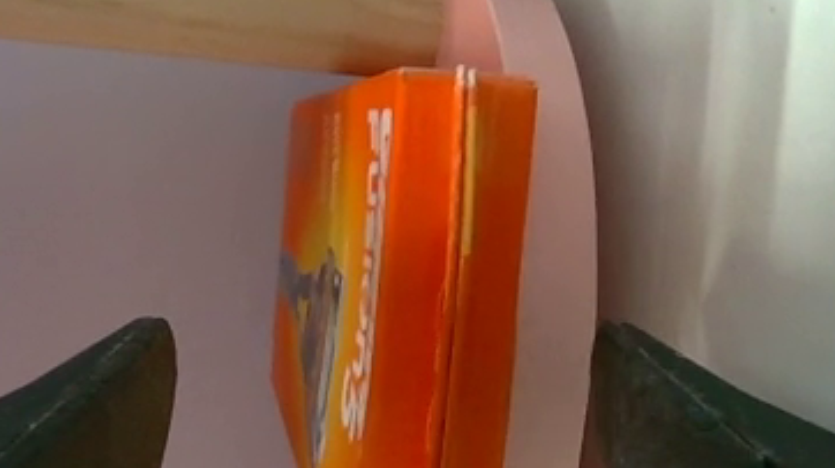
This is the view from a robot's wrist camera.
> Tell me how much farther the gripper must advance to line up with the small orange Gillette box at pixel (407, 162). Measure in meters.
0.022m
